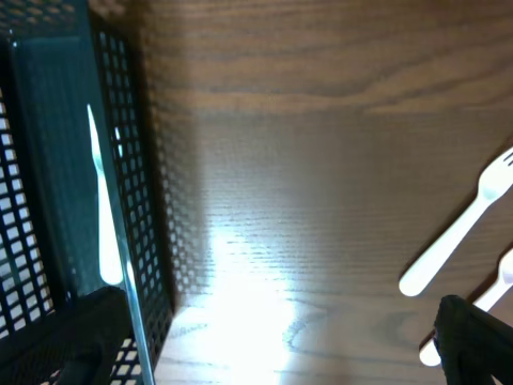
Approach-axis distance from fingertips to the black basket near (39, 62), please. Report lengths in cm.

22.3 cm

If the gripper were to line up with the black basket near (39, 62), would it shift left or right?

Left

Gripper-frame vertical error to the black basket near (39, 62)? Report lengths in cm.

Up by 5.0 cm

